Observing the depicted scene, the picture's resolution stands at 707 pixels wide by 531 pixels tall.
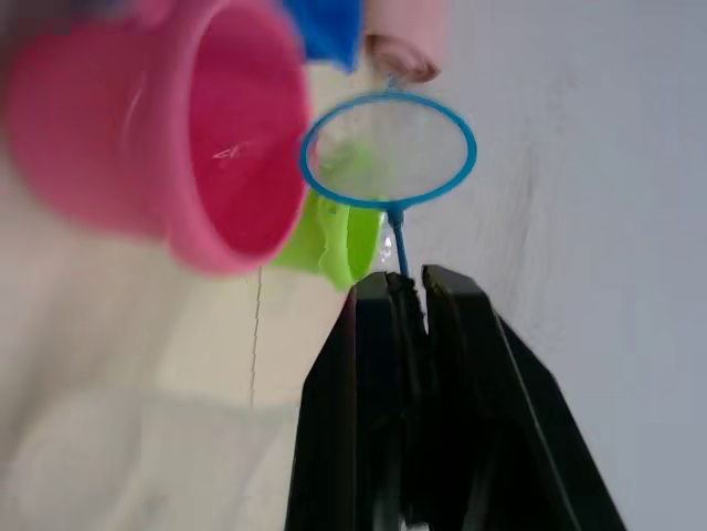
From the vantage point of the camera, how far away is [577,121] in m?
0.635

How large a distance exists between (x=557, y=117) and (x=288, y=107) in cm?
58.6

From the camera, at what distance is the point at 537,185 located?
2.176ft

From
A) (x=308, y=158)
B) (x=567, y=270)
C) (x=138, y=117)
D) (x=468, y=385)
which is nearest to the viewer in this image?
(x=468, y=385)

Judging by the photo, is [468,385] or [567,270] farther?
[567,270]

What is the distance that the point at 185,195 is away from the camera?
130mm

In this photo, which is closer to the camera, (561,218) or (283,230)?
(283,230)

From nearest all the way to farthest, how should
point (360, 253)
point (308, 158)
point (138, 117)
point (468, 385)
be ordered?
point (468, 385)
point (138, 117)
point (308, 158)
point (360, 253)

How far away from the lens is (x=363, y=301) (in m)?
0.075

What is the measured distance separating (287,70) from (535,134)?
56.7 centimetres

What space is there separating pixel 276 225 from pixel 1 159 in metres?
0.102

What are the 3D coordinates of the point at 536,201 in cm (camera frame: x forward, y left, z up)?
(66.3, -27.8, 9.3)

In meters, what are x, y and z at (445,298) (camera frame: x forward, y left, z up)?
(0.072, -0.015, -0.006)

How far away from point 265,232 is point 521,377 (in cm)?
14.9

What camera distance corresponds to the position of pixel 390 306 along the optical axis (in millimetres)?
74

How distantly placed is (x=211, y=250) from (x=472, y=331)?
106mm

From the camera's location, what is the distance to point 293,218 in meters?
0.202

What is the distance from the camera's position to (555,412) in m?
0.061

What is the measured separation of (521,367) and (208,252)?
0.112m

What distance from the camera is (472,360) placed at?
0.063m

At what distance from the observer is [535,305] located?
65.6 centimetres

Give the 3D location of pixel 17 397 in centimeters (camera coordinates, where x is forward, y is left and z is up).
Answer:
(16.6, 13.1, -5.2)

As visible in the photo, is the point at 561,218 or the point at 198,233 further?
the point at 561,218
